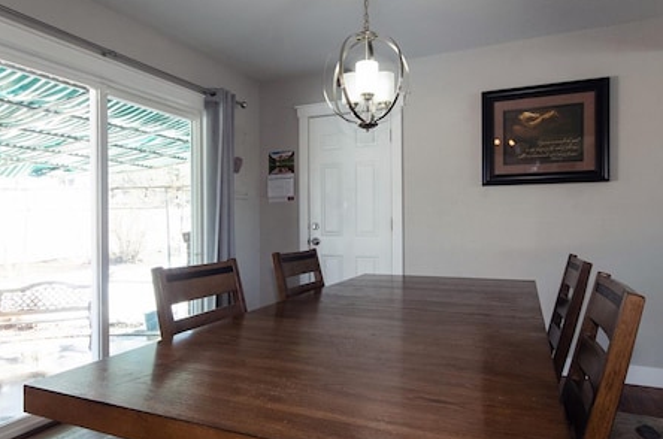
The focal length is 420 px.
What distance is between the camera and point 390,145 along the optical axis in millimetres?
3507

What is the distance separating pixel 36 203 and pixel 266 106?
86.5 inches

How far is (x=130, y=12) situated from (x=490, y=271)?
3011mm

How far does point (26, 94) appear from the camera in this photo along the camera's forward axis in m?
2.28

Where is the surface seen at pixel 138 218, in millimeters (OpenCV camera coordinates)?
(-1342, -7, 2950)

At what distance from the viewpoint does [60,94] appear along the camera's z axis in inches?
96.2

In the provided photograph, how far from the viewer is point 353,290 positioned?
2019mm

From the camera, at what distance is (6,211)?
224 centimetres

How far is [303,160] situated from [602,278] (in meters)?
2.97

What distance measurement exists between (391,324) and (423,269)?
6.79 ft

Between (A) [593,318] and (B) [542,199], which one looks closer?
(A) [593,318]

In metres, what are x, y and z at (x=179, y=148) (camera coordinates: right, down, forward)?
(-1.19, -0.56, 3.31)

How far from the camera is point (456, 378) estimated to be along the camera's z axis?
36.3 inches

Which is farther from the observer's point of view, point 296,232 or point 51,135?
point 296,232

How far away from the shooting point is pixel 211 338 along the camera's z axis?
1252 mm

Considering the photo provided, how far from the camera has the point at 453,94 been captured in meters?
3.30

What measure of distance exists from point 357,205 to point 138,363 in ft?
9.00

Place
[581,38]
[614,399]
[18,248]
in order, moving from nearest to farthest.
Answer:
[614,399], [18,248], [581,38]

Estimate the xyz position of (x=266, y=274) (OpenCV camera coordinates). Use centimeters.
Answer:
(-61, 51, 402)

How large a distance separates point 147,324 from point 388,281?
198cm

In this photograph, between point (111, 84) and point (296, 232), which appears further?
point (296, 232)

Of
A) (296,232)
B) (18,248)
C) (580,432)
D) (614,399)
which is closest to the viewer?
(614,399)

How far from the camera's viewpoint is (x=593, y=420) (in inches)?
30.5
